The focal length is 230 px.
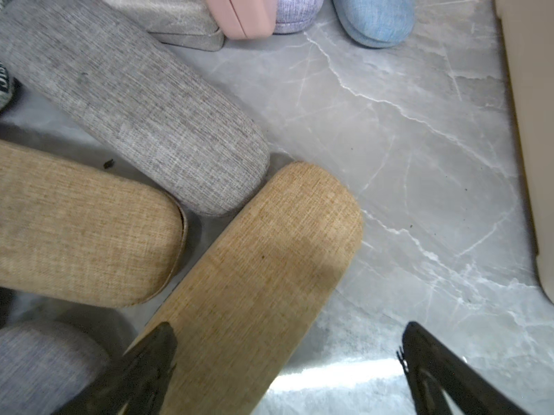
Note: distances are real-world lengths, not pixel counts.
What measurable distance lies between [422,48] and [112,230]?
0.248 meters

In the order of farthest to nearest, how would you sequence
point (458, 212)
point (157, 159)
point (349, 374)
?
point (458, 212) > point (349, 374) > point (157, 159)

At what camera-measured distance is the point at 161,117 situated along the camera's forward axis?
0.391ft

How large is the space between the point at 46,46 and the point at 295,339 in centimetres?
18.4

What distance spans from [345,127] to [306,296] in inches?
4.55

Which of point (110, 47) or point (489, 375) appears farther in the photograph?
point (489, 375)

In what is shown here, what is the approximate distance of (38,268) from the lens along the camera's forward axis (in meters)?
0.107

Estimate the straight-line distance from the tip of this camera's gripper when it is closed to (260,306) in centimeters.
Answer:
1.8

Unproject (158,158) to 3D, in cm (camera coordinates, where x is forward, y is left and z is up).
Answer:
(11.9, 5.9, 2.3)

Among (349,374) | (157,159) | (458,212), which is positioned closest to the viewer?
(157,159)

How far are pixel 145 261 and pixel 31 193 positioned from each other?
2.21 inches

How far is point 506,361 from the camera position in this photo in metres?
0.149

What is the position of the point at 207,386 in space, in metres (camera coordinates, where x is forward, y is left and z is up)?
(0.099, 0.029, -0.070)

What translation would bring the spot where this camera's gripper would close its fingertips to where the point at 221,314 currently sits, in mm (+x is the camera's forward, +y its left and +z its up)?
(8, 29, 5)

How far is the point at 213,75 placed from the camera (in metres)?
0.164

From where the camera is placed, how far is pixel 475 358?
5.81 inches

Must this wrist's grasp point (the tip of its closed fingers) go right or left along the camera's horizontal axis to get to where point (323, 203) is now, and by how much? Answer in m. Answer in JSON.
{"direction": "right", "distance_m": 0.021}

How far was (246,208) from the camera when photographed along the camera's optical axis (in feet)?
0.390

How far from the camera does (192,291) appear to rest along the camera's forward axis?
0.105 m

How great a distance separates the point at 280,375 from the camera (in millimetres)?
137

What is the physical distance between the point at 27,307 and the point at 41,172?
2.90 inches

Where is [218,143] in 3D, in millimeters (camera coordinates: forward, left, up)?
(121, 30, 31)

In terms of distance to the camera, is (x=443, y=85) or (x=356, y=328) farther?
(x=443, y=85)

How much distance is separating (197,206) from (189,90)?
57 millimetres

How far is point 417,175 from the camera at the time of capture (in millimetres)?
166

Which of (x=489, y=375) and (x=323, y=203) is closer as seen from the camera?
(x=323, y=203)

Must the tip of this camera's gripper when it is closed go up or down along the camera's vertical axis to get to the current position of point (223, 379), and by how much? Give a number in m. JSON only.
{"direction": "down", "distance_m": 0.019}
